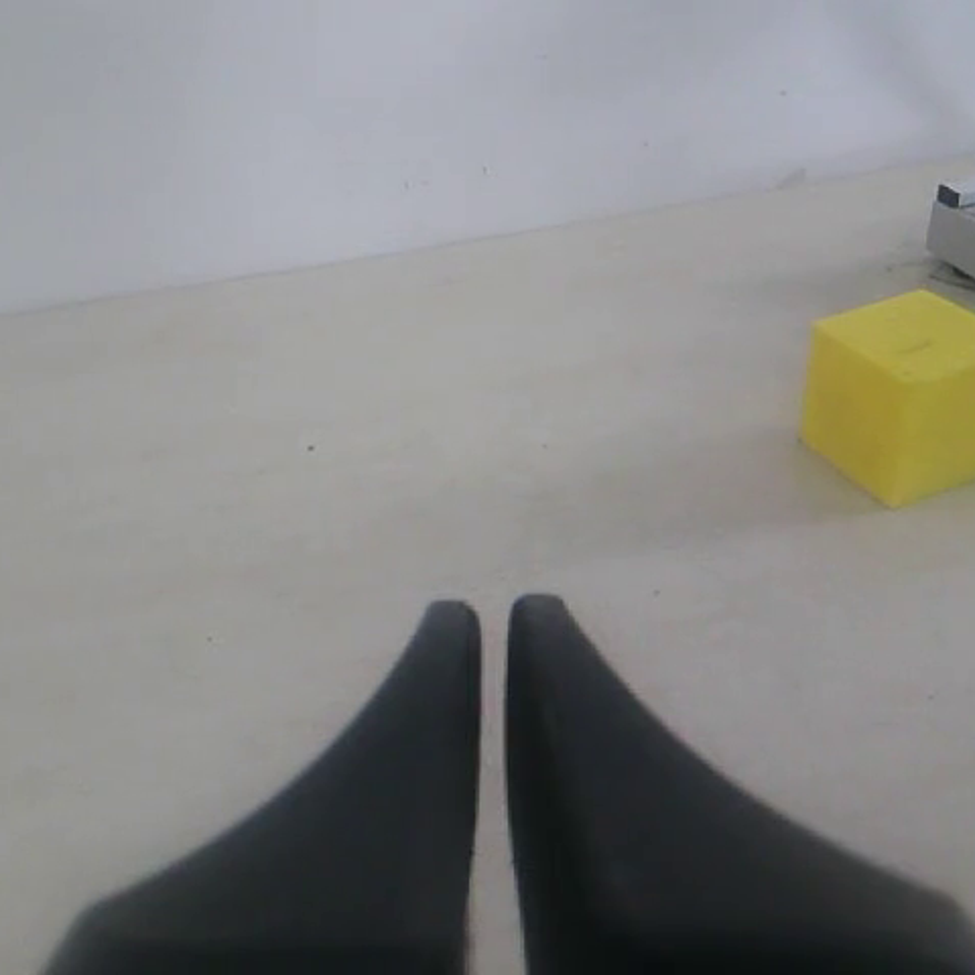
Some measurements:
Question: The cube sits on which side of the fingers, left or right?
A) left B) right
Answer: B

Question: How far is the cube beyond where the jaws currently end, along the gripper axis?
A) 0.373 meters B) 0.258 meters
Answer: B

